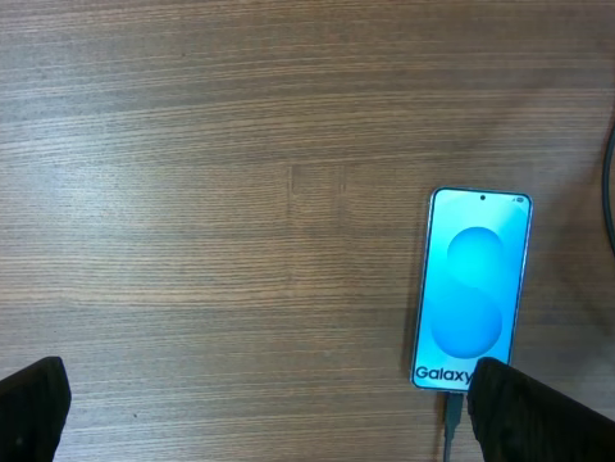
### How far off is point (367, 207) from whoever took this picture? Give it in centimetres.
29.8 centimetres

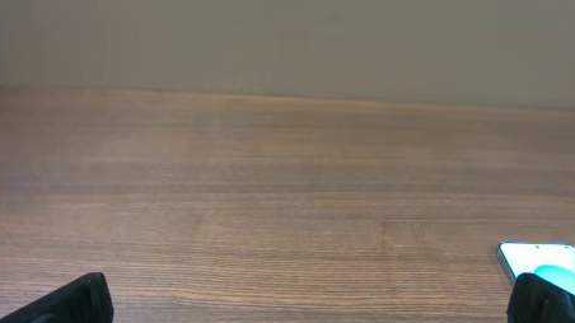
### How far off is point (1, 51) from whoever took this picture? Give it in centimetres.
61.4 centimetres

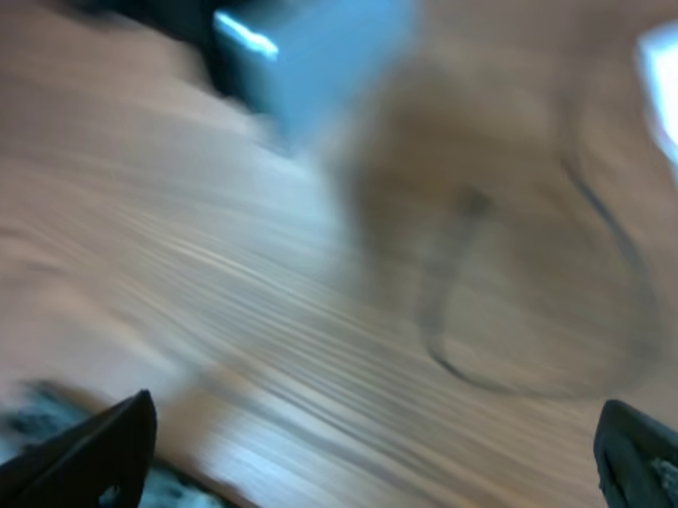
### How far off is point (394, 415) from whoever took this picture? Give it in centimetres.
40.8 centimetres

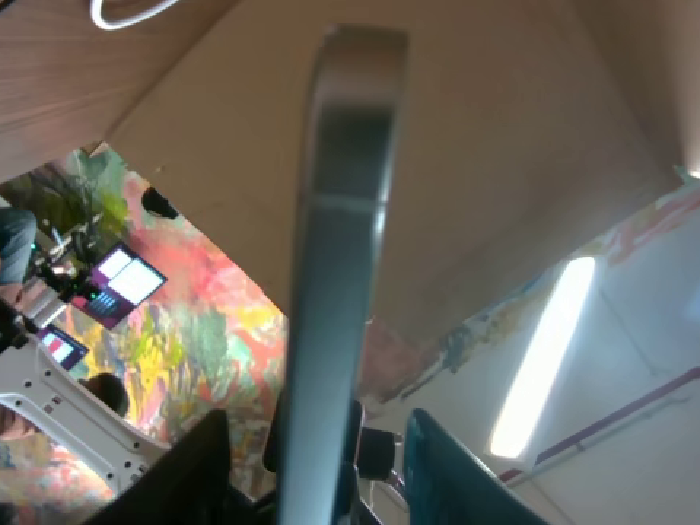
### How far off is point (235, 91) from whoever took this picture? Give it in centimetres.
83.7 centimetres

